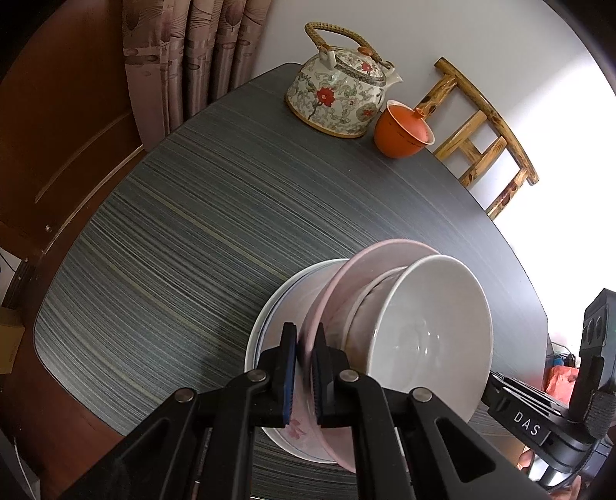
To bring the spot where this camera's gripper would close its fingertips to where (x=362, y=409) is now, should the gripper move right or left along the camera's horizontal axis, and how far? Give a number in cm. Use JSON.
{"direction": "right", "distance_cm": 1.8}

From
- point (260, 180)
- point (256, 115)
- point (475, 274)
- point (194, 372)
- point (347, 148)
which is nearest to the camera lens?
point (194, 372)

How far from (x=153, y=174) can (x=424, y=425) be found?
0.900 feet

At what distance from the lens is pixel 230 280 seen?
0.643 feet

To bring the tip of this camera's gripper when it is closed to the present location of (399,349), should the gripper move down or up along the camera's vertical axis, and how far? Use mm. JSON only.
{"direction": "down", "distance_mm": 27}

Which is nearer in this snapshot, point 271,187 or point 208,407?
point 208,407

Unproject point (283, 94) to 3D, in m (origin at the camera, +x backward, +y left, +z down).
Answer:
(-0.290, 0.030, -0.261)

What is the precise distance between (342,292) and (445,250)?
269mm

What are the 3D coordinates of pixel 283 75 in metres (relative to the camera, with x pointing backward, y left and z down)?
(-0.307, 0.035, -0.326)

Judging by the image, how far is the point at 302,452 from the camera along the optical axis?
0.139 metres

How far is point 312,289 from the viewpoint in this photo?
6.82 inches

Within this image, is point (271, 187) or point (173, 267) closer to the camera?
point (173, 267)

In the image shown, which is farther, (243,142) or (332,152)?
(332,152)

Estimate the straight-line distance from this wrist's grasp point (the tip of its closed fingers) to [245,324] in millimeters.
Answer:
79

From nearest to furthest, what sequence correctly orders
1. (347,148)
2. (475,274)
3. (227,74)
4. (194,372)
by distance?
1. (194,372)
2. (347,148)
3. (475,274)
4. (227,74)

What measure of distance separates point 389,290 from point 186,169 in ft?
0.723

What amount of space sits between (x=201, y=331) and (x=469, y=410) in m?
0.216

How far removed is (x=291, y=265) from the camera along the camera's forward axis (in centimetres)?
22.0

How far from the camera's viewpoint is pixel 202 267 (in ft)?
0.624

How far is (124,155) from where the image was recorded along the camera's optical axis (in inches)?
24.60

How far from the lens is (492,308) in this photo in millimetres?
337

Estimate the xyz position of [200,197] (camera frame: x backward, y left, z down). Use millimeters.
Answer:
(-206, 100, -66)

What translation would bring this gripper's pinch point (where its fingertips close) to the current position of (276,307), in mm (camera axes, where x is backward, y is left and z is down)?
(-31, 19, -5)

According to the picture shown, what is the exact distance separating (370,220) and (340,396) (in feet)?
0.759

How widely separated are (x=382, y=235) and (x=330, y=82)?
203mm

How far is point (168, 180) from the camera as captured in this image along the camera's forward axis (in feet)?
0.647

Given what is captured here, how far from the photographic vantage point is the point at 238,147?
23.6 cm
